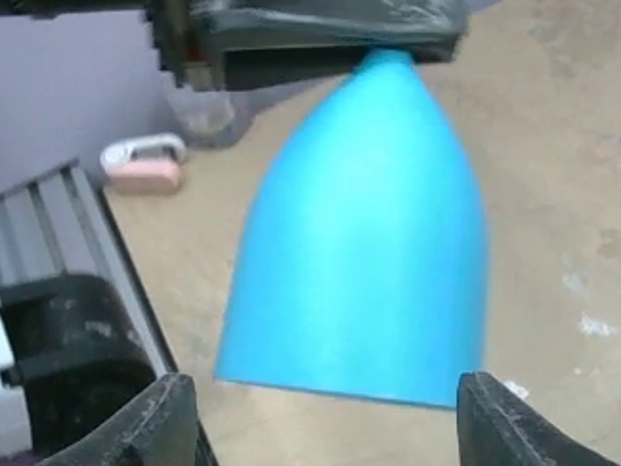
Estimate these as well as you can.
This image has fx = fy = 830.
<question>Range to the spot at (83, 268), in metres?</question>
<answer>0.640 metres</answer>
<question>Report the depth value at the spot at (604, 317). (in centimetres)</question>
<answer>51.6 centimetres</answer>
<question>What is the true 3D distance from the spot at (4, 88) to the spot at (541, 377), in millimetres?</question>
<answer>450 millimetres</answer>
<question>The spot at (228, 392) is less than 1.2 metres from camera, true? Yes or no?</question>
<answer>Yes</answer>
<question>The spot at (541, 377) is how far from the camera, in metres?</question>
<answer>0.498 metres</answer>
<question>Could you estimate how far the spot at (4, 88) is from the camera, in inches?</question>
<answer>25.6 inches</answer>
